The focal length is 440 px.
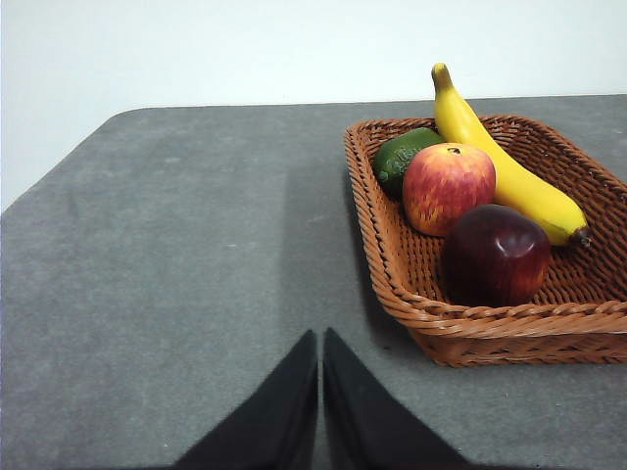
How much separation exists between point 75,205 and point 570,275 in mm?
434

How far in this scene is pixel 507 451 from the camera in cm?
21.7

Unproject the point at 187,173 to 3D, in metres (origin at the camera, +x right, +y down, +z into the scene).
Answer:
(-0.148, -0.069, 0.494)

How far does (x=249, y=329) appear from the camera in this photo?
0.290 metres

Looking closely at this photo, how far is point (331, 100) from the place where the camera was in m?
0.710

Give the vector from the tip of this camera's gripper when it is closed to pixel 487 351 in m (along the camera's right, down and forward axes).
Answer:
(0.089, 0.033, 0.118)

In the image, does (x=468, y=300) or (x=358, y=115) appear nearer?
(x=468, y=300)

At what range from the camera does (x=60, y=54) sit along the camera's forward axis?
0.644 meters

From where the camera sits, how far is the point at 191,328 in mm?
291

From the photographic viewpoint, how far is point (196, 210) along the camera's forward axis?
0.424 m

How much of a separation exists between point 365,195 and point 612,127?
1.541 feet

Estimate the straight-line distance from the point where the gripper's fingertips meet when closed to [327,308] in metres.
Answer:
0.183

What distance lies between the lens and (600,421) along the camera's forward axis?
230 mm

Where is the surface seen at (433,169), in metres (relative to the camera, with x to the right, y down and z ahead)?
(0.082, -0.048, 0.325)

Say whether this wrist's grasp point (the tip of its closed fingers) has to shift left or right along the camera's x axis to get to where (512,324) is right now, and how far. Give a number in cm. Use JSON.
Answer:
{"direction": "right", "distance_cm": 8.8}

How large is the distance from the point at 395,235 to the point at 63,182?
14.17 inches

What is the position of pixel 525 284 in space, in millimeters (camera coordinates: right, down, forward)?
(117, 28, 257)

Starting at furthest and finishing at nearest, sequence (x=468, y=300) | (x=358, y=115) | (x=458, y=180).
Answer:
(x=358, y=115), (x=458, y=180), (x=468, y=300)

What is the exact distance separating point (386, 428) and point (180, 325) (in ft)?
0.799

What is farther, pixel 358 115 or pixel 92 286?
pixel 358 115

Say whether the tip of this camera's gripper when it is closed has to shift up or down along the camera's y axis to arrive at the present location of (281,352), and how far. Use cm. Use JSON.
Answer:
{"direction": "down", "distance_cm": 4.2}

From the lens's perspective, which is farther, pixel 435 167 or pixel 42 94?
pixel 42 94

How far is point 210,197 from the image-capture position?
446 mm

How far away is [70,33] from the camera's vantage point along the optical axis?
63.0 cm

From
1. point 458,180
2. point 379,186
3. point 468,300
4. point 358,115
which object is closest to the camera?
point 468,300

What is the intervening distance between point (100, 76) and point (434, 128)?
1.683 feet

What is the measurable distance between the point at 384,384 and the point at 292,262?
13.1 centimetres
